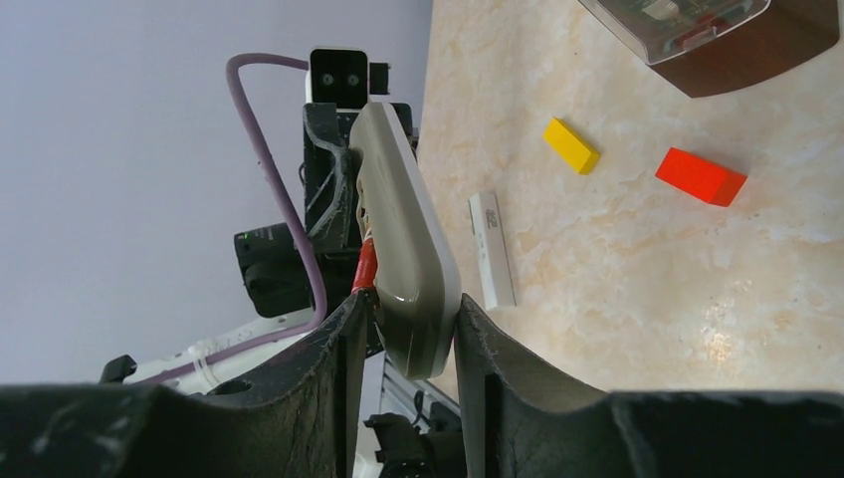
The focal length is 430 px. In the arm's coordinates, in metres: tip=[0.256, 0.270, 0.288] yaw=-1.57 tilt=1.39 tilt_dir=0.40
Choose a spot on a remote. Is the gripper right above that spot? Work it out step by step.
Remote: pixel (403, 229)
Spot straight below the gripper: (805, 327)
Gap right in the picture ≈ 0.018 m, ignoring height (the point only appears left of the landing spot because of the viewpoint)
Gap up in the picture ≈ 0.020 m
Picture right, in the arm's axes = (cos(yaw), sin(yaw)) = (cos(-1.57), sin(-1.57)) = (0.001, -1.000)
Picture up, in the arm's axes = (-sin(yaw), cos(yaw)) = (1.000, 0.001)
Move = gap right × picture right + gap up × picture up = 0.018 × (0.001, -1.000) + 0.020 × (1.000, 0.001) = (0.020, -0.018) m
Goal = tip + move = (0.256, 0.270) + (0.020, -0.018) = (0.276, 0.252) m
Length of the move = √(0.020² + (-0.018)²) = 0.027 m
Lined up (within 0.02 m)? 0.027 ≥ 0.02, so no
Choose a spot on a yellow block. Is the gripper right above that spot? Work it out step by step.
Yellow block: pixel (570, 144)
Spot straight below the gripper: (805, 327)
Gap right in the picture ≈ -0.153 m
Gap up in the picture ≈ 0.194 m
Picture right, in the arm's axes = (cos(yaw), sin(yaw)) = (cos(-1.57), sin(-1.57)) = (0.001, -1.000)
Picture up, in the arm's axes = (-sin(yaw), cos(yaw)) = (1.000, 0.001)
Move = gap right × picture right + gap up × picture up = -0.153 × (0.001, -1.000) + 0.194 × (1.000, 0.001) = (0.194, 0.153) m
Goal = tip + move = (0.256, 0.270) + (0.194, 0.153) = (0.450, 0.423) m
Length of the move = √(0.194² + 0.153²) = 0.247 m
Lined up (within 0.02 m)? 0.247 ≥ 0.02, so no
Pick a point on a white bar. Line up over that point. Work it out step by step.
White bar: pixel (492, 249)
Spot straight below the gripper: (805, 327)
Gap right in the picture ≈ -0.290 m
Gap up in the picture ≈ 0.114 m
Picture right, in the arm's axes = (cos(yaw), sin(yaw)) = (cos(-1.57), sin(-1.57)) = (0.001, -1.000)
Picture up, in the arm's axes = (-sin(yaw), cos(yaw)) = (1.000, 0.001)
Move = gap right × picture right + gap up × picture up = -0.290 × (0.001, -1.000) + 0.114 × (1.000, 0.001) = (0.114, 0.290) m
Goal = tip + move = (0.256, 0.270) + (0.114, 0.290) = (0.370, 0.560) m
Length of the move = √(0.114² + 0.290²) = 0.312 m
Already lined up (within 0.02 m)? 0.312 ≥ 0.02, so no
